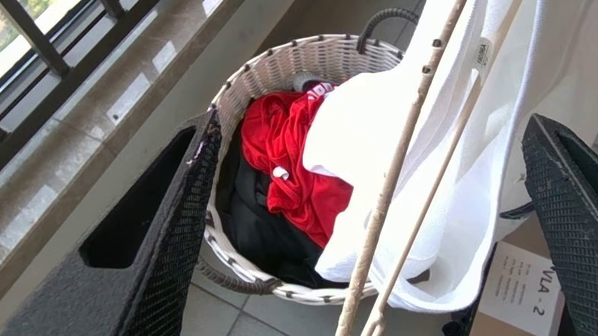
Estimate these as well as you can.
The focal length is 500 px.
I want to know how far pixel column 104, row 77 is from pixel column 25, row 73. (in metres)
Approximately 0.113 metres.
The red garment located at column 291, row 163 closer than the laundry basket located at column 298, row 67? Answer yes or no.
yes
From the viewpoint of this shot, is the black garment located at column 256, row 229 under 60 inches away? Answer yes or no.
yes
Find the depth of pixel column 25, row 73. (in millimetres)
Approximately 782 millimetres.
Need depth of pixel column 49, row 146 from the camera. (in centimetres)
About 76.7 centimetres from the camera.
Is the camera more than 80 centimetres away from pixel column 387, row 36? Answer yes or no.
yes
